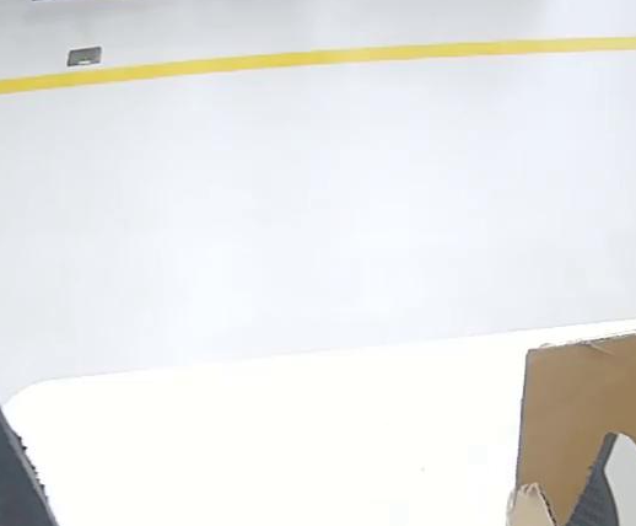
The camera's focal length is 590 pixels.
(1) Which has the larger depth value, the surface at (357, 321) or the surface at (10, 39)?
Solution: It's the surface at (10, 39).
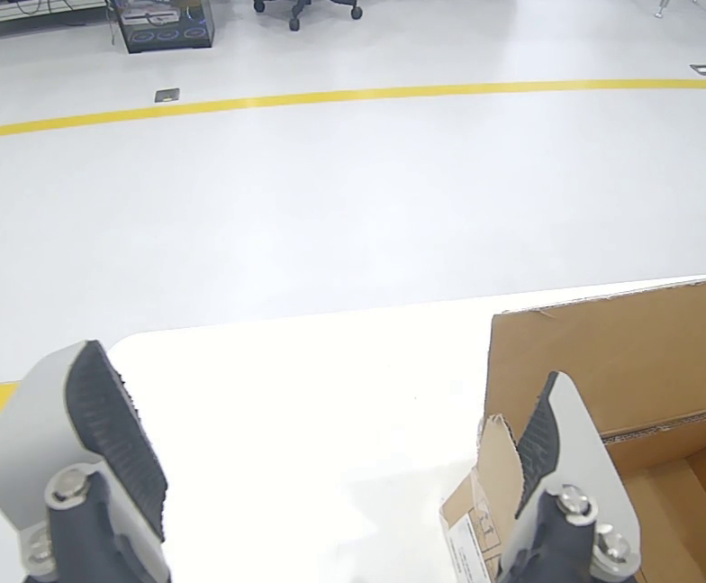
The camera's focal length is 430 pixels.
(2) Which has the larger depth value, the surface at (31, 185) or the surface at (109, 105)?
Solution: It's the surface at (109, 105).
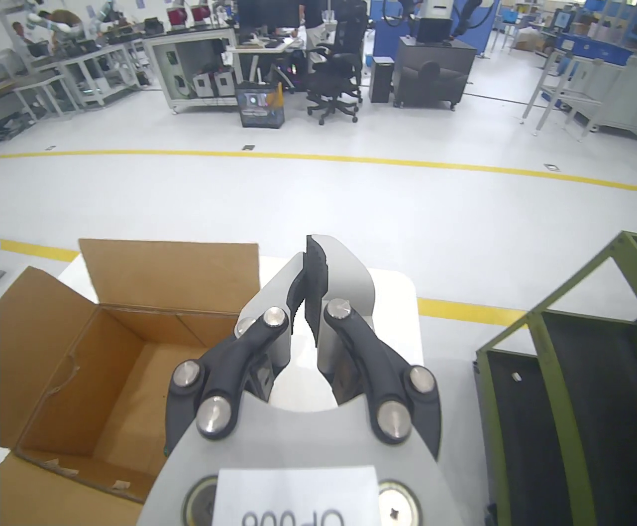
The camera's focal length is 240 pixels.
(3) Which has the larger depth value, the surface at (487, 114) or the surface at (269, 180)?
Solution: It's the surface at (487, 114).
